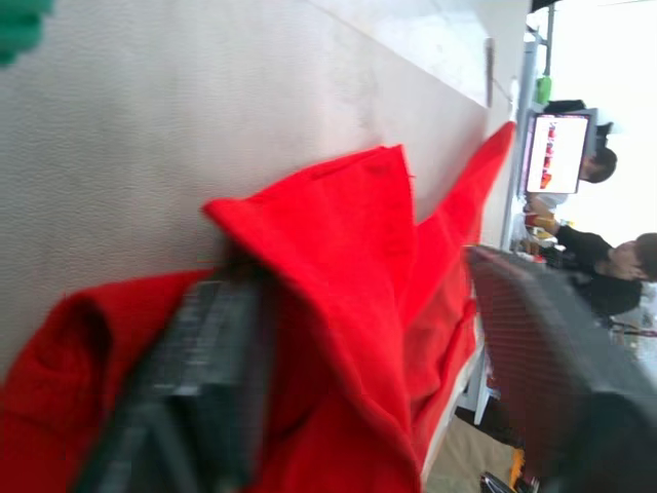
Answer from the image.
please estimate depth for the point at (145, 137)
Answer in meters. 0.077 m, roughly.
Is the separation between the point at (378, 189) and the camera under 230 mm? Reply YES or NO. YES
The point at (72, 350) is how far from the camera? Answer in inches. The point at (72, 350) sits about 2.6 in away.
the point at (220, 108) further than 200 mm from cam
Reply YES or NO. NO
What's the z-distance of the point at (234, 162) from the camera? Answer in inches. Somewhere near 3.8 in.
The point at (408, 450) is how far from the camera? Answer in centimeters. It's roughly 9.9 cm from the lens.
